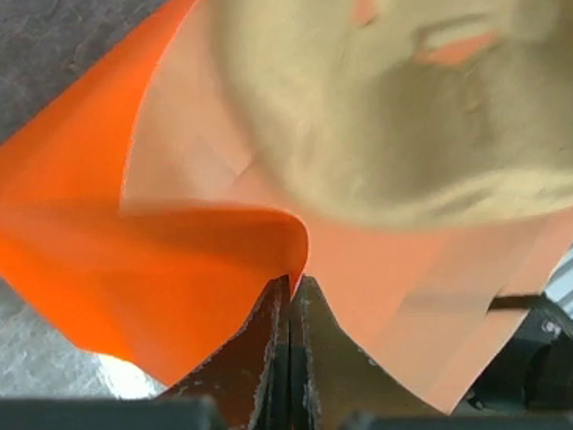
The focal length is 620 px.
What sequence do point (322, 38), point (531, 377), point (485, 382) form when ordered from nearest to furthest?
1. point (322, 38)
2. point (531, 377)
3. point (485, 382)

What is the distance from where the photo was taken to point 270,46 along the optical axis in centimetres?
14.5

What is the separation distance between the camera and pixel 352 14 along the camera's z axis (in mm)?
151

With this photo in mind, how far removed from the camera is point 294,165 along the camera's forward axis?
0.17 meters

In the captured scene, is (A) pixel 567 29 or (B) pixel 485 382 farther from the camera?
(B) pixel 485 382

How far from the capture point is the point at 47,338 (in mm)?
344

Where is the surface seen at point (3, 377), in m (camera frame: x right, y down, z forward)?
(-0.152, 0.087, 0.331)

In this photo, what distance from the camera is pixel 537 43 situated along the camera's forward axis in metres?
0.17

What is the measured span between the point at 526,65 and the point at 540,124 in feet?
0.06

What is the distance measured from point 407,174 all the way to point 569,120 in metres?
0.04

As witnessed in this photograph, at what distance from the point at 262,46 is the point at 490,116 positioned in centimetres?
6.4

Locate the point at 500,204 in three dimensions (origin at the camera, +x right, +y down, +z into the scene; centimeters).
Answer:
(5.6, -0.3, 16.1)

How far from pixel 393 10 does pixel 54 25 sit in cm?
25.9

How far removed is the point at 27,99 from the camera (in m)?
0.34

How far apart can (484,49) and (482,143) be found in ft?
0.09

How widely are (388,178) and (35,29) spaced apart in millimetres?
261

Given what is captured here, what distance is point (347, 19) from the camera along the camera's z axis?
151 millimetres

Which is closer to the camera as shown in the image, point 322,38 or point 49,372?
point 322,38

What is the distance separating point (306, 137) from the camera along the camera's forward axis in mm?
165

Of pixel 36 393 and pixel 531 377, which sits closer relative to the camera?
pixel 36 393

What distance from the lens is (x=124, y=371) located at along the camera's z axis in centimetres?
36.5

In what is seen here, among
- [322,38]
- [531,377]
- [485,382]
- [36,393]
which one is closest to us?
[322,38]

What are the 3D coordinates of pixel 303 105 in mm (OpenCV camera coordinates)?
(5, -28, 161)
